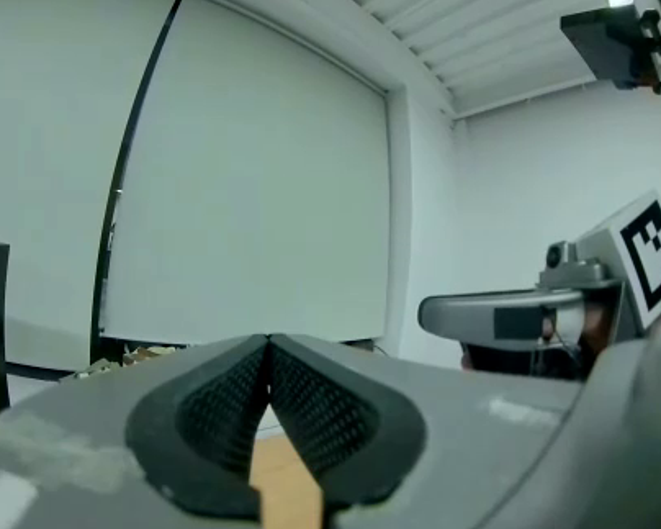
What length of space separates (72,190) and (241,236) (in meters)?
0.792

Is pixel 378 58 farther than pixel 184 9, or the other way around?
pixel 378 58

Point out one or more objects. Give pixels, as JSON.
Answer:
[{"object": "wooden table", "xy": [293, 505]}]

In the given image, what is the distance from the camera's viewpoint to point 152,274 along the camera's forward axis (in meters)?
0.915

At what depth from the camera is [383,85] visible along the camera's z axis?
5.948 feet

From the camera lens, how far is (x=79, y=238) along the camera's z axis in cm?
64.1

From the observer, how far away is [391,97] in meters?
1.855

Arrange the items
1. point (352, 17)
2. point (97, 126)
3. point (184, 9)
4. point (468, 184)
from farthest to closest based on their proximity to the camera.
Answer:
point (468, 184) → point (352, 17) → point (184, 9) → point (97, 126)

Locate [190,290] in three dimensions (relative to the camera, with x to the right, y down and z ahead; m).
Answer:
(-0.630, 0.146, 1.034)

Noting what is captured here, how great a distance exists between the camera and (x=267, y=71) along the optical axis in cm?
112.4

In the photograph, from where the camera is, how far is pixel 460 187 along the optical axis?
248.6cm

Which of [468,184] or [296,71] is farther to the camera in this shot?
[468,184]

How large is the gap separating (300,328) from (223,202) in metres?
0.826

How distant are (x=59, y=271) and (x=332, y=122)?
1713 millimetres

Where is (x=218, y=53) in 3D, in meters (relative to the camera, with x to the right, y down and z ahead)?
(-0.543, -1.124, 0.915)

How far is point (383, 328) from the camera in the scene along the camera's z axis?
1883mm

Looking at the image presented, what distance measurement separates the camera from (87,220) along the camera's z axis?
25.73 inches

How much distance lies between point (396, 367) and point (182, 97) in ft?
4.316
